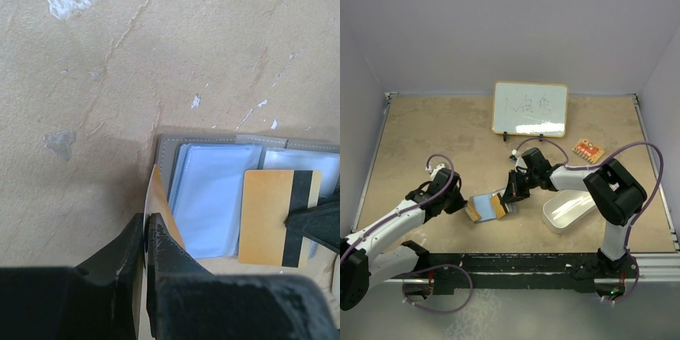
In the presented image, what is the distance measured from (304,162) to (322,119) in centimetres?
4.2

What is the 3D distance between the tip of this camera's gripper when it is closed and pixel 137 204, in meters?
0.038

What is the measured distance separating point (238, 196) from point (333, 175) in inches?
3.86

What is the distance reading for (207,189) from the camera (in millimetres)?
194

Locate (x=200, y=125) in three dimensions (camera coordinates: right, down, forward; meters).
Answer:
(0.020, -0.029, 0.182)

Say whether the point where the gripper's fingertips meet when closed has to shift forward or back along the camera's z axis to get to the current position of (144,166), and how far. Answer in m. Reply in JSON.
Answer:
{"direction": "forward", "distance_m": 0.028}

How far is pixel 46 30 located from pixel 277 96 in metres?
0.154

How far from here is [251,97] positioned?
191mm

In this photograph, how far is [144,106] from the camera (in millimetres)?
162

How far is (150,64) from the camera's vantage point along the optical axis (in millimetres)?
154

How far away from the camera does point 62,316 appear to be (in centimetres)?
3.1

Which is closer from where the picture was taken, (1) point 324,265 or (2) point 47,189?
(2) point 47,189

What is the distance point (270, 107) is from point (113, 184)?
124 mm

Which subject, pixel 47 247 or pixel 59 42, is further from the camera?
pixel 47 247

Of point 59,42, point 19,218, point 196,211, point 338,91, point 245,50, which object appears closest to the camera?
point 59,42

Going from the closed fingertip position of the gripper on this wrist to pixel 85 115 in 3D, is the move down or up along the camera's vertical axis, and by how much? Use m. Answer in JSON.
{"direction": "up", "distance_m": 0.056}

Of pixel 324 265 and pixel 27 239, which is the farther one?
pixel 324 265

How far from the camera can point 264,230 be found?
21.6cm

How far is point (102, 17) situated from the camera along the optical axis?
0.447 feet

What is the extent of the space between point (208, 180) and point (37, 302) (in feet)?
0.544

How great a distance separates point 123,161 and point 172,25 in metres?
0.082

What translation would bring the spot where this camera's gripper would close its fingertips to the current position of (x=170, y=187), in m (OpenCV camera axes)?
(0.013, -0.014, 0.039)

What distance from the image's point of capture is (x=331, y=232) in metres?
0.199

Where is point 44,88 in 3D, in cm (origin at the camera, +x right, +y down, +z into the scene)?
(-6.3, -4.1, 13.7)

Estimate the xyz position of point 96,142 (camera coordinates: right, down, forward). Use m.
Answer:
(-0.042, -0.016, 0.158)

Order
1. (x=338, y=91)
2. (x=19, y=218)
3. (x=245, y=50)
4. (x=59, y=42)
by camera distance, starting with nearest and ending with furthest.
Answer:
(x=59, y=42)
(x=19, y=218)
(x=245, y=50)
(x=338, y=91)

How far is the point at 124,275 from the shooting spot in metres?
0.069
